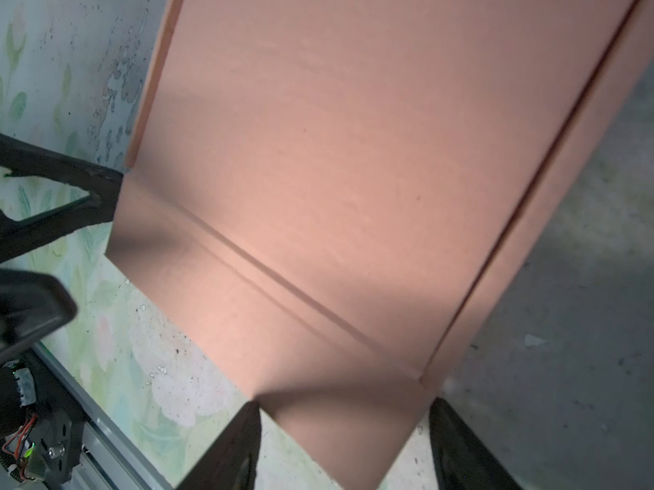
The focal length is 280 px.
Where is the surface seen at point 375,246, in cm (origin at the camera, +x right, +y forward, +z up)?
(1.4, 7.7, -0.1)

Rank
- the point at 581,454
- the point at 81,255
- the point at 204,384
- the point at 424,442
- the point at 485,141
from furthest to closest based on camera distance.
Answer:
the point at 81,255, the point at 204,384, the point at 424,442, the point at 581,454, the point at 485,141

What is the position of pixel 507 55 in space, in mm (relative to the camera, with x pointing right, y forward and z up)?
(43, 65, 42)

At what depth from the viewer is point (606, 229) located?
0.086 m

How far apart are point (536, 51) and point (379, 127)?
0.123 ft

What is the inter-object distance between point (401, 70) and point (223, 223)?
7.3 centimetres

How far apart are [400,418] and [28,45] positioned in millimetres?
466

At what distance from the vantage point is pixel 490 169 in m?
0.066

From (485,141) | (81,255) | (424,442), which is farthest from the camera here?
(81,255)

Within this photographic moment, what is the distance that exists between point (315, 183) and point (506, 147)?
50 mm

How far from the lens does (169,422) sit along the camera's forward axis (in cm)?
19.8

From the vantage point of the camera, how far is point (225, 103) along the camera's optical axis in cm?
10.3

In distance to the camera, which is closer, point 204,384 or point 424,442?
point 424,442

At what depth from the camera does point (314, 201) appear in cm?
8.6

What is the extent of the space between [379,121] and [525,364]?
0.094m

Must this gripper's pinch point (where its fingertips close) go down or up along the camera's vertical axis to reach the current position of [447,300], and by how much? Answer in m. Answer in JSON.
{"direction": "up", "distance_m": 0.041}

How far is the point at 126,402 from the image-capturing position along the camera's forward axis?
0.741 ft

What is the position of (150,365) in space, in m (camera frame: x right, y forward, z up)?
(-0.131, 0.209, -0.084)

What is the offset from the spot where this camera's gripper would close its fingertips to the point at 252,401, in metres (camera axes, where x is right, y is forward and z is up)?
(-0.029, 0.001, 0.004)

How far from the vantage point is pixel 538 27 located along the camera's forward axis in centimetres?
6.3

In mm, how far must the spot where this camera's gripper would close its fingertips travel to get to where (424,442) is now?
49

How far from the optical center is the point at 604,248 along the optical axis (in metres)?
0.086

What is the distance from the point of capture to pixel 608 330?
3.35 inches

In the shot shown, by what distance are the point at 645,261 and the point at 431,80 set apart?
0.280 ft

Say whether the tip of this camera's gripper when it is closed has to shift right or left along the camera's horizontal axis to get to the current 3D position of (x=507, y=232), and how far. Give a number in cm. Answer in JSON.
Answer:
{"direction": "right", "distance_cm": 4.0}

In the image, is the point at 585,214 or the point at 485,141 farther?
the point at 585,214
